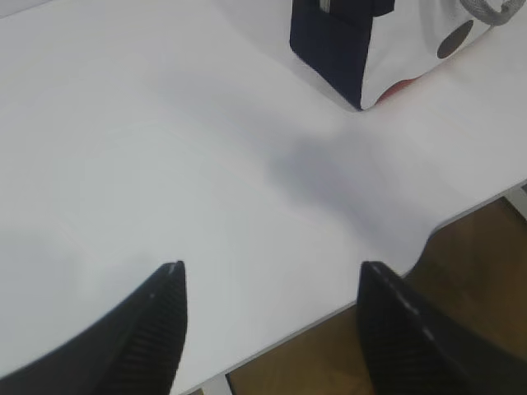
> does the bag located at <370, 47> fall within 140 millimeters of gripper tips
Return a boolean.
false
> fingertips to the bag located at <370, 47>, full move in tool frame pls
right: 97 millimeters, up: 60 millimeters and forward: 311 millimeters
